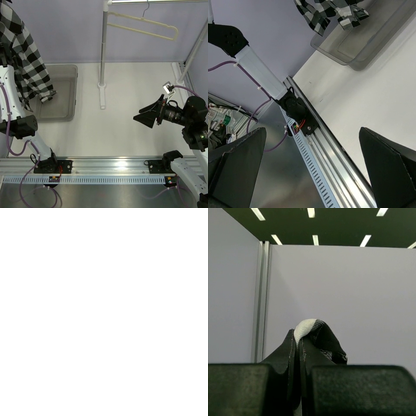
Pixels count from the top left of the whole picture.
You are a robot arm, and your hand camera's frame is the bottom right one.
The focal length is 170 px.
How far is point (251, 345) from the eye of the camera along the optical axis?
48.0 cm

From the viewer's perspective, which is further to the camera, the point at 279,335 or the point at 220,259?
the point at 279,335

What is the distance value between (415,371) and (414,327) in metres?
0.122

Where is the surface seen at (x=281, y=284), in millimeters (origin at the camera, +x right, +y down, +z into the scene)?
(-91, -81, 499)

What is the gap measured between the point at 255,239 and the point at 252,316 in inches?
8.50

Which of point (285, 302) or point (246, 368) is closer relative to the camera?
point (246, 368)

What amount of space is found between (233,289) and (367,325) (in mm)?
364

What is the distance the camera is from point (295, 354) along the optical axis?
0.094 meters

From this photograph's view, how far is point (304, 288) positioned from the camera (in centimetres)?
49.5

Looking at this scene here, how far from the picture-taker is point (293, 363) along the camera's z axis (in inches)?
3.05

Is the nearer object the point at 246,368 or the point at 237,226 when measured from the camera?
the point at 246,368

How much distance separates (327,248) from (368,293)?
0.173 m

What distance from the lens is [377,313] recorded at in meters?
0.482

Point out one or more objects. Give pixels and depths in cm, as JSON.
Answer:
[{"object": "shirt", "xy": [311, 327], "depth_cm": 12.2}]

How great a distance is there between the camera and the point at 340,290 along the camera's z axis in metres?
0.490

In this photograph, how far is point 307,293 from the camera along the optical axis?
1.623 feet

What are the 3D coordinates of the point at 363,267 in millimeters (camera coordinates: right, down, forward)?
(145, -126, 485)

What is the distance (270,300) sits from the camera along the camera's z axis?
502mm
